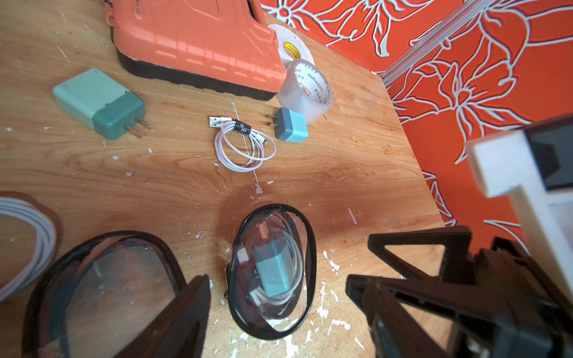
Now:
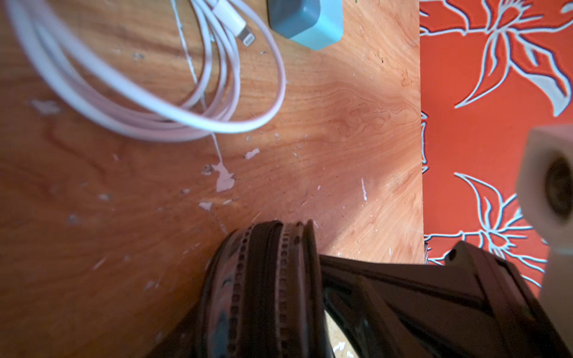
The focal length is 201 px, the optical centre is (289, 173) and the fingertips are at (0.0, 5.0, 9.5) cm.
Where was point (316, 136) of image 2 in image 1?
[305, 179]
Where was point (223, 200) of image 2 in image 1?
[258, 197]
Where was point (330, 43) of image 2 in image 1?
[304, 139]
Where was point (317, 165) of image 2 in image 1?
[307, 193]
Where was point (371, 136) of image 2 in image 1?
[354, 183]
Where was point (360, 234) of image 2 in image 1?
[354, 246]
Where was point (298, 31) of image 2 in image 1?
[286, 137]
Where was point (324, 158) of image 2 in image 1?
[312, 190]
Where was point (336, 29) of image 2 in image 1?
[305, 133]
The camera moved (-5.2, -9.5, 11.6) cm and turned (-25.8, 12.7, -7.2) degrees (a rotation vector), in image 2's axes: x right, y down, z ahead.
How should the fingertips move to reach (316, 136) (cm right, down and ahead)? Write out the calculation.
Same point in image 1: (305, 179)
Lens distortion: small
With the camera's turn undone = (305, 179) rotated by (25.8, -12.7, 7.2) degrees = (264, 82)
Disparity in y = 82 − 136 = -54 px
Pixels from centre = 82 − 173 = -91 px
Depth = (focal length × move down − pixels from centre × move ahead) ÷ disparity = (201 × (-9.5) − (-91) × 11.6) ÷ (-54) = (-1909.5 − (-1055.6)) ÷ (-54) = -853.9 ÷ (-54) = 15.8 cm
Right of the camera ≈ 2.1 cm
Down from the camera ≈ -2.7 cm
From the fingertips = (right, down, depth) − fingertips = (2.1, -2.7, 15.8) − (0.0, 5.0, 9.5) = (2.1, -7.7, 6.3) cm
If I closed now, would that point be between the fingertips? no
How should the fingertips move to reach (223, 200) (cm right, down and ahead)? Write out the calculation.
Same point in image 1: (258, 197)
Lens distortion: small
With the camera's turn undone = (258, 197) rotated by (25.8, -12.7, 7.2) degrees = (209, 94)
Disparity in y = 94 − 200 = -106 px
Pixels from centre = 94 − 173 = -79 px
Depth = (focal length × move down − pixels from centre × move ahead) ÷ disparity = (201 × (-9.5) − (-79) × 11.6) ÷ (-106) = (-1909.5 − (-916.4)) ÷ (-106) = -993.1 ÷ (-106) = 9.4 cm
Right of the camera = (x − centre x) × depth ÷ focal length = (223 − 289) × 9.4 ÷ 201 = -3.1 cm
Down from the camera = (y − centre y) × depth ÷ focal length = (200 − 173) × 9.4 ÷ 201 = 1.3 cm
From the fingertips = (right, down, depth) − fingertips = (-3.1, 1.3, 9.4) − (0.0, 5.0, 9.5) = (-3.1, -3.7, -0.1) cm
If I closed now, would that point be between the fingertips? no
